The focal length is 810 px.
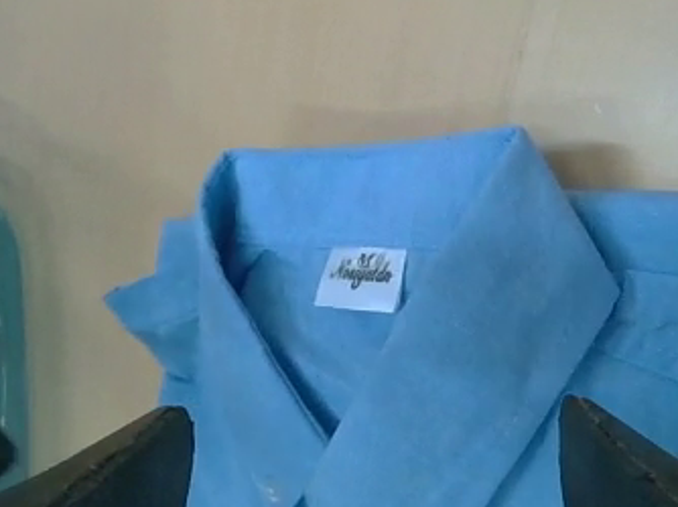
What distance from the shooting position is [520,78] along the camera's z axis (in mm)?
236

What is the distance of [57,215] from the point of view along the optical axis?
0.511 metres

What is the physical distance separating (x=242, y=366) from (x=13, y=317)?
0.323 m

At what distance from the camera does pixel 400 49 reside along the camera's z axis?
27.5cm

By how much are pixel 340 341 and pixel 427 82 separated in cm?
8.9

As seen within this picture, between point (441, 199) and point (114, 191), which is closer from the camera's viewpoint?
point (441, 199)

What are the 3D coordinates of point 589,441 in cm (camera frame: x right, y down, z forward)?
(3.9, 2.9, 12.1)

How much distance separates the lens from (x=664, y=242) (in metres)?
0.183

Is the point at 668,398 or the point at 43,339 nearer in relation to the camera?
the point at 668,398

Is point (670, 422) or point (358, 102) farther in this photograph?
point (358, 102)

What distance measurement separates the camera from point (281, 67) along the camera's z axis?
0.328 metres

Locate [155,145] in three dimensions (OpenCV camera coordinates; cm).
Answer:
(-9.0, -5.3, 41.0)

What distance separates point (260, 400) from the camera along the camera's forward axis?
0.282 metres

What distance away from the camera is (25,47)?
1.781 ft

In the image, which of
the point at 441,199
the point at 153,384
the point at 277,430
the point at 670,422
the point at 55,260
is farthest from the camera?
the point at 55,260

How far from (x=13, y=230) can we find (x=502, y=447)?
45.5 cm

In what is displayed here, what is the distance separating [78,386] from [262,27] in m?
0.267

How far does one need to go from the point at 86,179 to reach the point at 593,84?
33.6cm

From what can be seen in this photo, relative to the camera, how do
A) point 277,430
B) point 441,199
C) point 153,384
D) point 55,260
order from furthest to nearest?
point 55,260 > point 153,384 > point 277,430 > point 441,199

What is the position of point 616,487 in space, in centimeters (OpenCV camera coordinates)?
(3.8, 3.2, 10.6)

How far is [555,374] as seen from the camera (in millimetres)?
195

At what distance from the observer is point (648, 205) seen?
18.7cm

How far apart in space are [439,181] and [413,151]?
17 millimetres
